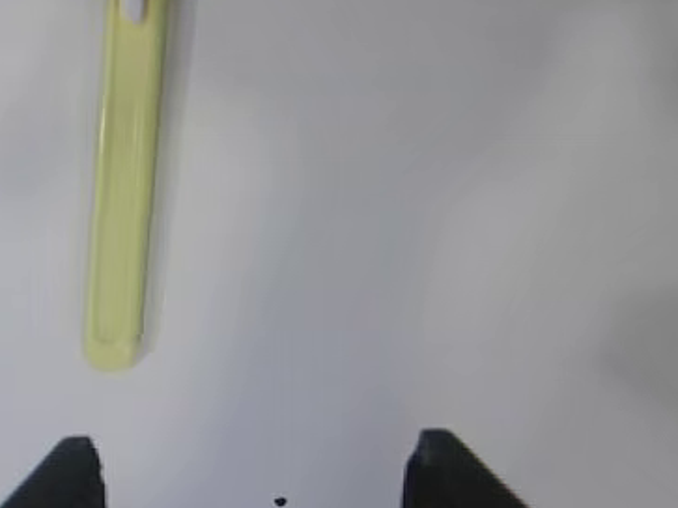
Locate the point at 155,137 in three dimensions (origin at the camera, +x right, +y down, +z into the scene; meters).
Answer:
(-0.048, -0.031, 0.240)

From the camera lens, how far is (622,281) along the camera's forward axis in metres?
0.246

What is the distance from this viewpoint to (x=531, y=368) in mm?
248

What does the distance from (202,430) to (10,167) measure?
0.290 feet

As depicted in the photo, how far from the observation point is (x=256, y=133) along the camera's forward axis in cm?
24.1

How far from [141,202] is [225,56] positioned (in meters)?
0.044

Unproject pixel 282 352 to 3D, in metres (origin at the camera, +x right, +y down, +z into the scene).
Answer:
(-0.015, 0.027, 0.247)

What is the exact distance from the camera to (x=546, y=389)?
0.248 m

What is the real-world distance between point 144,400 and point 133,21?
0.332ft

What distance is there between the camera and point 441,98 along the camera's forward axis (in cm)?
24.0

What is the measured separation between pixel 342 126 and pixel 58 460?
0.495 feet

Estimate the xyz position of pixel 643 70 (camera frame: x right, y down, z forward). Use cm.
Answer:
(7.6, -4.6, 24.0)

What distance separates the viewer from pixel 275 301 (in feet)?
0.805

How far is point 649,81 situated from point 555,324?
65mm

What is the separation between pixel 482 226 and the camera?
24.4 centimetres

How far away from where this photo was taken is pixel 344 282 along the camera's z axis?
0.804 ft

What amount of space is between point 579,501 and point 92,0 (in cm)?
18.5

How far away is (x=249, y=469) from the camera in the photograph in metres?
0.250
